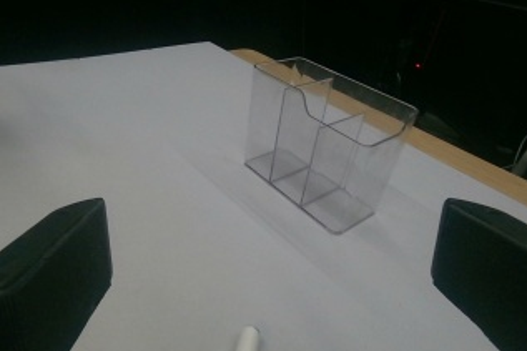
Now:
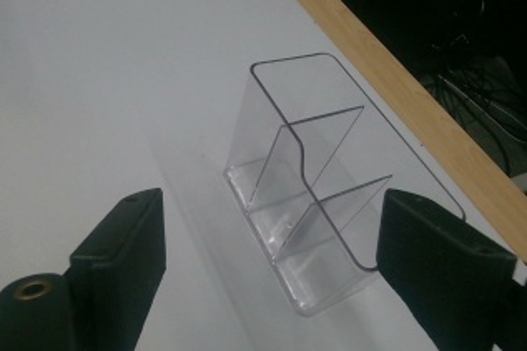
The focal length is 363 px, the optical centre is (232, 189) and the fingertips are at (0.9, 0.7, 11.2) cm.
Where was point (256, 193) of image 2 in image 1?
[273, 172]
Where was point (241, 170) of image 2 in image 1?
[257, 161]
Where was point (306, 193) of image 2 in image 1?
[314, 123]
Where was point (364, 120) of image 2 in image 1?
[336, 84]
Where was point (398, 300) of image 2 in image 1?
[405, 218]
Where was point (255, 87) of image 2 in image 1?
[260, 76]
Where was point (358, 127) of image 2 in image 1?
[334, 88]
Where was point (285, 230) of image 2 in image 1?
[301, 187]
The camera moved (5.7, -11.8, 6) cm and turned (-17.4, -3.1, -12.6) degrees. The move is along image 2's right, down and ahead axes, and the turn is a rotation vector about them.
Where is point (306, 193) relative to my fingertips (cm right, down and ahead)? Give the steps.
Same point in image 1: (314, 123)
Lens distortion: small
Corrected for the turn = (314, 123) rotated by (17.4, 3.1, 12.6) degrees = (372, 23)
Disparity in y = 23 - 193 = -170 px
Pixels from centre = 23 - 189 = -166 px
Depth = (focal length * move down - pixels from centre * move ahead) / disparity = (363 * (-11.8) - (-166) * 6) / (-170) = (-4283.4 - (-996)) / (-170) = -3287.4 / (-170) = 19.3 cm
Right of the camera = (x - centre x) * depth / focal length = (306 - 232) * 19.3 / 363 = 3.9 cm
Down from the camera = (y - centre y) * depth / focal length = (193 - 189) * 19.3 / 363 = 0.2 cm
From the fingertips = (right, down, depth) - fingertips = (3.9, 0.2, 19.3) - (0.9, 0.7, 11.2) = (3.0, -0.5, 8.1) cm
Is that point where the fingertips would close? no
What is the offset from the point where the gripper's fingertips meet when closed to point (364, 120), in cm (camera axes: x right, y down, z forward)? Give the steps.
Same point in image 1: (336, 84)
Lens distortion: small
Corrected for the turn = (336, 84) rotated by (17.4, 3.1, 12.6) degrees = (411, -20)
Disparity in y = -20 - 120 = -140 px
Pixels from centre = -20 - 189 = -209 px
Depth = (focal length * move down - pixels from centre * move ahead) / disparity = (363 * (-11.8) - (-209) * 6) / (-140) = (-4283.4 - (-1254)) / (-140) = -3029.4 / (-140) = 21.6 cm
Right of the camera = (x - centre x) * depth / focal length = (364 - 232) * 21.6 / 363 = 7.9 cm
Down from the camera = (y - centre y) * depth / focal length = (120 - 189) * 21.6 / 363 = -4.1 cm
From the fingertips = (right, down, depth) - fingertips = (7.9, -4.1, 21.6) - (0.9, 0.7, 11.2) = (7.0, -4.8, 10.4) cm
Is that point where the fingertips would close? no
